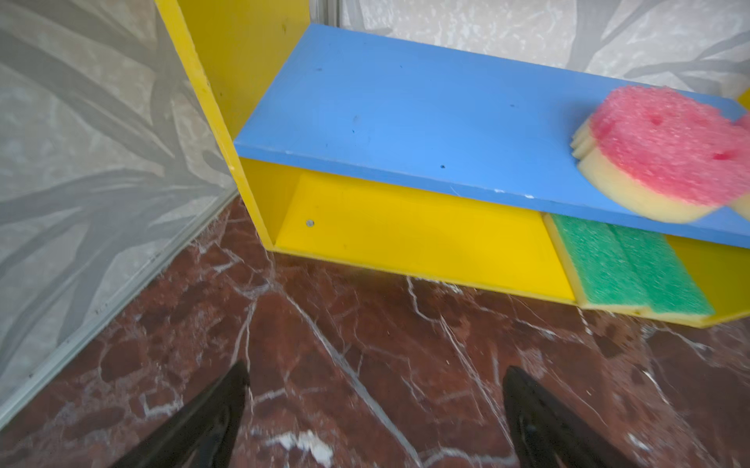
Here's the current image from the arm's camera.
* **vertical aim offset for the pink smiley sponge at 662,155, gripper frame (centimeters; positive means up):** +5.6
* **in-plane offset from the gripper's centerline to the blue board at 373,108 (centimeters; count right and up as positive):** +0.4, +7.7
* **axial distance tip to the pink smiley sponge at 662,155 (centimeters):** 10.1
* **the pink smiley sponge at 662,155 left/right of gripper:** right
